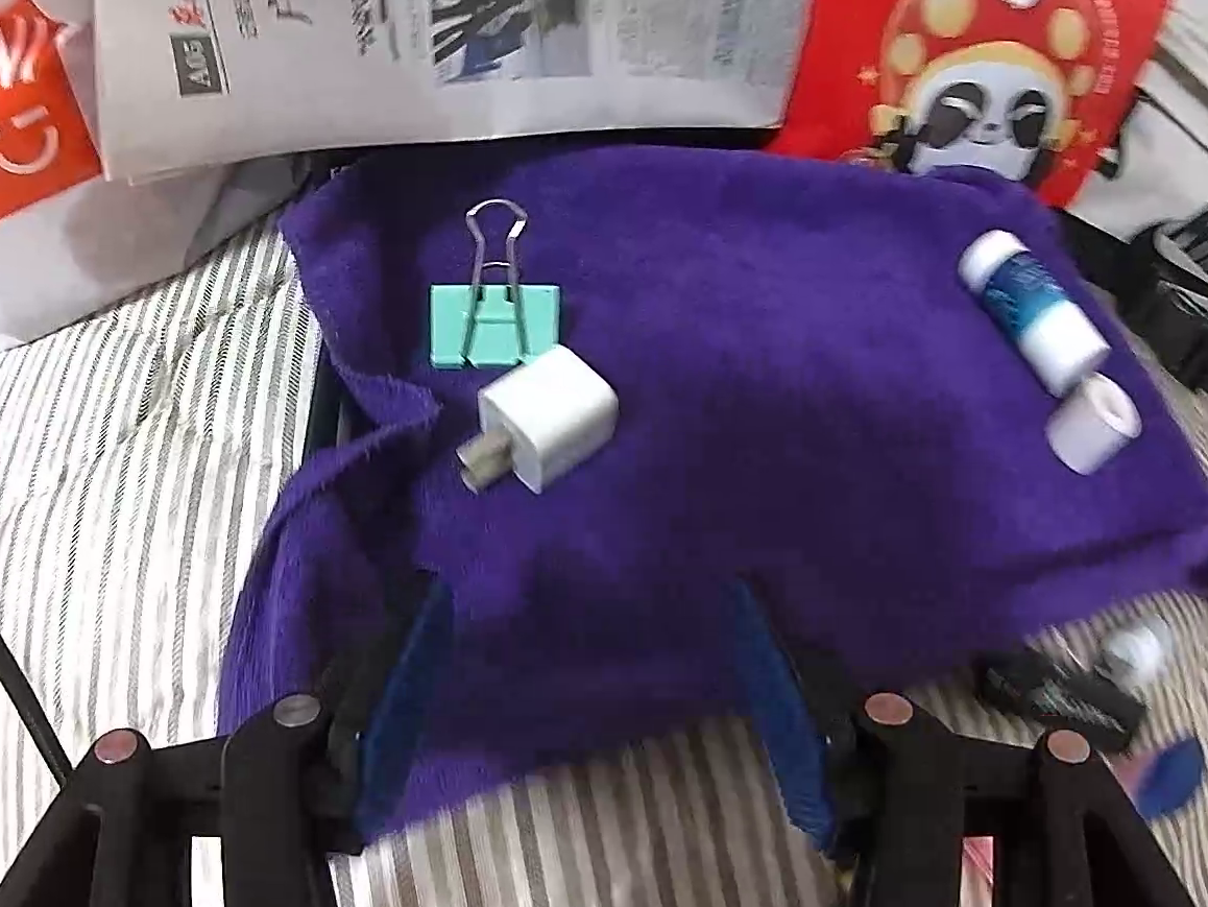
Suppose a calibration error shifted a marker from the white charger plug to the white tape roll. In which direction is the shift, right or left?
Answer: Right
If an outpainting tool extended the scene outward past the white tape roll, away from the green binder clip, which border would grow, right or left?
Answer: Right
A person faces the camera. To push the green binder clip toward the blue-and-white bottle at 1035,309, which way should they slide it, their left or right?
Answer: Left
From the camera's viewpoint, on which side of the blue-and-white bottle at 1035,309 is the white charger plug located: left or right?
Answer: Left
